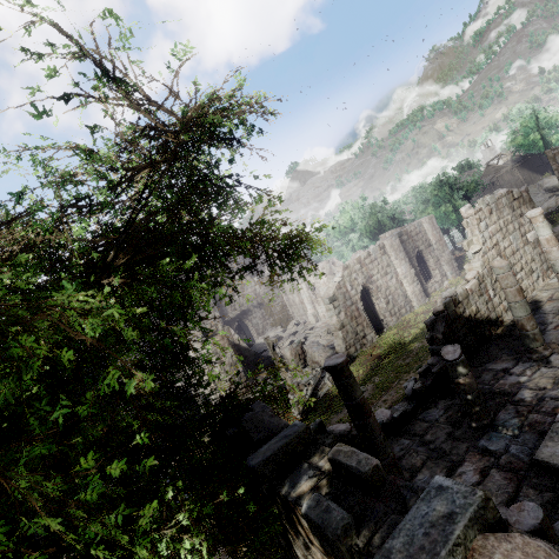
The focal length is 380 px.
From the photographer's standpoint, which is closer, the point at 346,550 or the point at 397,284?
the point at 346,550

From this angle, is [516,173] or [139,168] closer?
[139,168]

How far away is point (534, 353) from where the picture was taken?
11.8m

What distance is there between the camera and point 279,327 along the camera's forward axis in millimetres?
40621

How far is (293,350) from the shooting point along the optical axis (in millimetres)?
28899

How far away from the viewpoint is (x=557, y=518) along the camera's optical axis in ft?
23.5

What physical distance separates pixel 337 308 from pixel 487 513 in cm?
2370

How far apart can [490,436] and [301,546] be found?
25.5ft

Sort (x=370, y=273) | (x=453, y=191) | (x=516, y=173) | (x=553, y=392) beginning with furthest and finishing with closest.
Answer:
(x=516, y=173)
(x=453, y=191)
(x=370, y=273)
(x=553, y=392)

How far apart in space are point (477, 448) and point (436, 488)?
341 inches

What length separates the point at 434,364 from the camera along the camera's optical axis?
44.7 ft

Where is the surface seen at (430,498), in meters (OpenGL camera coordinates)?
(1.05, -1.50, -2.67)

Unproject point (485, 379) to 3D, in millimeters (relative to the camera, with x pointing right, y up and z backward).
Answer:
(6874, -3295, -12330)

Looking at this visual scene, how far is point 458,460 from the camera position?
977 centimetres

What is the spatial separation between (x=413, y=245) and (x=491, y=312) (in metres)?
15.9

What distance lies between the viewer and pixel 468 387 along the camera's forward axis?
1032 cm

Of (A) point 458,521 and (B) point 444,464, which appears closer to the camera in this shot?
(A) point 458,521

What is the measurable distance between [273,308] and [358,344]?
20560 mm

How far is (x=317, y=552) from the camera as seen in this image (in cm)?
404

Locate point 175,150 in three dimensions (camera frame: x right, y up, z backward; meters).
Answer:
(-0.95, 1.22, -3.51)

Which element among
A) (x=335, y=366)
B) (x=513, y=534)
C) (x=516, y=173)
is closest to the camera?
(x=513, y=534)

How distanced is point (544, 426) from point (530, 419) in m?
0.46

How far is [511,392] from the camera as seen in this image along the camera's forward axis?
11046 mm
